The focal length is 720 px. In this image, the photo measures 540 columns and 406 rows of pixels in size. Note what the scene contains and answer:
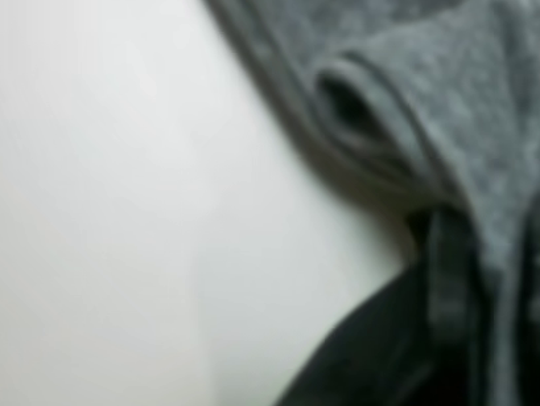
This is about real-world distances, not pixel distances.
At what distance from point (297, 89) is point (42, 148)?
41 mm

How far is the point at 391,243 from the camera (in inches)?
5.25

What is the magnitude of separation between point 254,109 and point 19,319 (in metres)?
0.050

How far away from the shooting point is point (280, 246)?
5.25 inches

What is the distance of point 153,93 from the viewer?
13.4 cm

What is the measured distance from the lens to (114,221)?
132 millimetres

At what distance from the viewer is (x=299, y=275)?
0.436 ft

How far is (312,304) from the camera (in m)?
0.133

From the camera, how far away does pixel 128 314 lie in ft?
0.430

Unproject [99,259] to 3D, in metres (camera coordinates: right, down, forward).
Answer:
(-0.026, 0.010, 0.131)

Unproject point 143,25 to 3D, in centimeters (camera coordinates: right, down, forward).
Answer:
(-1.9, -2.8, 13.5)

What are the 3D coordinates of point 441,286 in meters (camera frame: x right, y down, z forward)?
(0.022, 0.010, 0.091)

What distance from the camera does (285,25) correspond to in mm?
125

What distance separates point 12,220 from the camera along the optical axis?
13.2 centimetres
